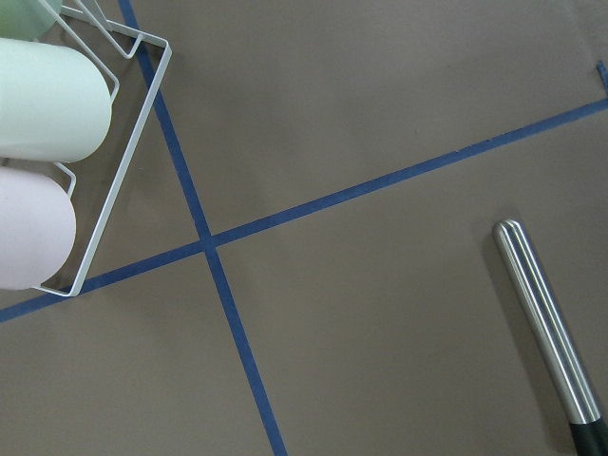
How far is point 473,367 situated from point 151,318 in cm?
26.9

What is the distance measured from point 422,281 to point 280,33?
25.2cm

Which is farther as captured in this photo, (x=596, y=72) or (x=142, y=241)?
(x=596, y=72)

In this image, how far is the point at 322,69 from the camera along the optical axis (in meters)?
0.40

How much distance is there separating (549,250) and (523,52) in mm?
186

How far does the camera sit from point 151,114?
377 mm

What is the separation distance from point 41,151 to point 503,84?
379 millimetres

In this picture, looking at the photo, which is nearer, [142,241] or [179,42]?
[142,241]

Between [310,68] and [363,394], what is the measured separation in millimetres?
284

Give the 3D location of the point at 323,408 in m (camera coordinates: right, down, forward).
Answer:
(0.015, 0.144, 0.358)

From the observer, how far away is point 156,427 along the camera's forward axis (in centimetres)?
34.6

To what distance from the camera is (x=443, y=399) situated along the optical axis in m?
0.37

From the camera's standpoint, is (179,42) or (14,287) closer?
(14,287)

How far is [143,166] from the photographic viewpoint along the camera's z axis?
372 mm

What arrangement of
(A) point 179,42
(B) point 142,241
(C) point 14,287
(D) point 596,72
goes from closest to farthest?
(C) point 14,287 → (B) point 142,241 → (A) point 179,42 → (D) point 596,72

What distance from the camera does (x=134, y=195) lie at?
1.207 feet

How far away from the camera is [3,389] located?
34.0cm

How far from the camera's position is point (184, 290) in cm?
36.1

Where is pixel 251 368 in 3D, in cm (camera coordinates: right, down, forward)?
(-4.3, 11.1, 35.7)

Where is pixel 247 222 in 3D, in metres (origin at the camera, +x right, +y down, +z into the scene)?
(-0.048, -0.007, 0.372)

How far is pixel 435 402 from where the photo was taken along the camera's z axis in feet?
1.20

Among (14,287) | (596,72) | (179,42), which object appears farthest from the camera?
(596,72)

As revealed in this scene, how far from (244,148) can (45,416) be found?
264 mm
